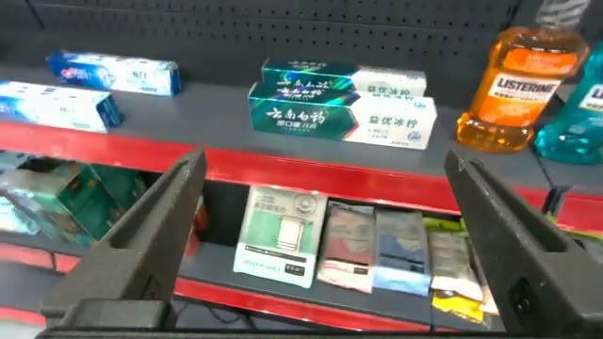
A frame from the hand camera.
Question: Give the 3D distance separating the teal bottle near (579,122) and the teal boxes near (340,119).
Answer: 0.24m

Question: I want to know how far point (77,96) is from point (236,88).
Answer: 0.20m

Question: The teal bottle near (579,122) is how far from the camera?
Answer: 0.31m

Question: How far apart, point to point, are point (447,49) and point (121,91)?
Answer: 0.53m

